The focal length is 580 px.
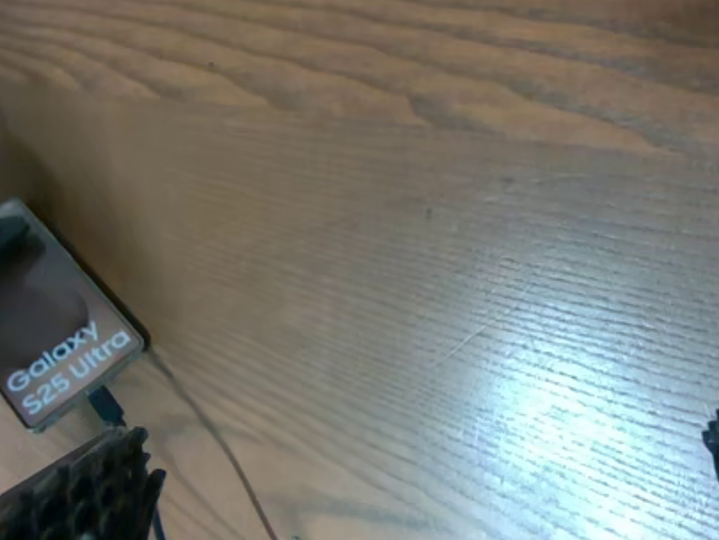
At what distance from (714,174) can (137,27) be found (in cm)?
30.2

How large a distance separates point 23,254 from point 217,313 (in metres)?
0.162

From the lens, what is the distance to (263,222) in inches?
11.70

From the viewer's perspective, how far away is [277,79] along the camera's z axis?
0.906 feet

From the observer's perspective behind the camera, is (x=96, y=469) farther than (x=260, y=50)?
No

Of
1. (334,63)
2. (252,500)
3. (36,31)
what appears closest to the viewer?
(334,63)

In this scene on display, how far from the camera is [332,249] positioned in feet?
0.901

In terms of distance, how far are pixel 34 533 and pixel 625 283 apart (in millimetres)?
186

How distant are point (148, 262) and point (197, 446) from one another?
0.116 m

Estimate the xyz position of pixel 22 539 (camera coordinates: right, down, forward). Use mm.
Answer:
(-41, 32, 74)

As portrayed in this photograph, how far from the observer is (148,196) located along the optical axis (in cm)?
34.8

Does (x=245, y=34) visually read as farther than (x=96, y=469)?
Yes

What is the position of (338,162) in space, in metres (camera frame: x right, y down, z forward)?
(-0.009, -0.049, 0.264)

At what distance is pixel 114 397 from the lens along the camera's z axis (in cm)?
40.7

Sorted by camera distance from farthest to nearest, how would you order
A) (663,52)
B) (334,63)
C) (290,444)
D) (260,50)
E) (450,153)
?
1. (290,444)
2. (260,50)
3. (334,63)
4. (450,153)
5. (663,52)

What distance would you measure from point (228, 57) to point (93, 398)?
249 mm

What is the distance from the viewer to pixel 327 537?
31.1 centimetres

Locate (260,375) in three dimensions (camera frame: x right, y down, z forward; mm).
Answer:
(-53, 57, 319)

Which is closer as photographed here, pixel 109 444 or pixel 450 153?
pixel 109 444

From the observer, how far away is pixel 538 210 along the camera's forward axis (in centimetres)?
21.3

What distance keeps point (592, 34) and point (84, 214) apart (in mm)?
328

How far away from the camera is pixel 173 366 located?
36.3cm

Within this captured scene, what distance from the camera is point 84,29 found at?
356 millimetres
